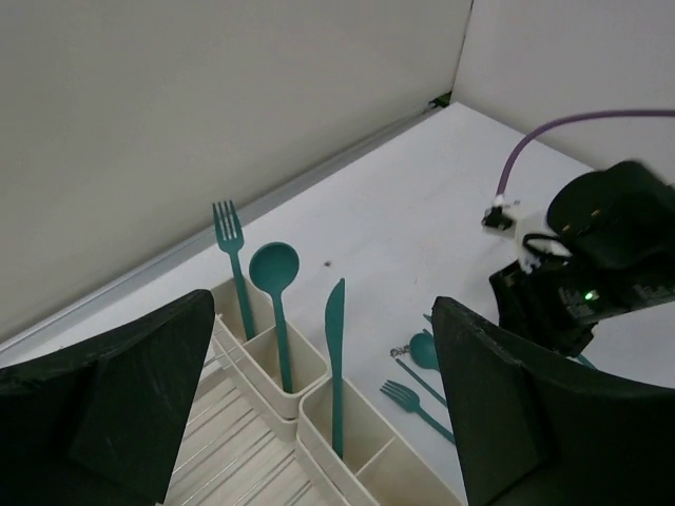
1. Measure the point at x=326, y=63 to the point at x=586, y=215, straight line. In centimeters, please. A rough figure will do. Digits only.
48
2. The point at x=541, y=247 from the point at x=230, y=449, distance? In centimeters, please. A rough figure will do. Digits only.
37
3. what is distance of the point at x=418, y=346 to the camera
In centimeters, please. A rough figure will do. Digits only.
52
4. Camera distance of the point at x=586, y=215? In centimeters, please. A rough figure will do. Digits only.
29
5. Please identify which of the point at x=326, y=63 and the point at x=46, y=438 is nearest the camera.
point at x=46, y=438
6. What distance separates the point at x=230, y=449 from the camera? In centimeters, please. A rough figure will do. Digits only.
43
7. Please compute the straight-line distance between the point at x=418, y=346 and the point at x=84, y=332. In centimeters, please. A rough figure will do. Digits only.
43
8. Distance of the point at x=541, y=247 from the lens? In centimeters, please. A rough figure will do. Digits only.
38
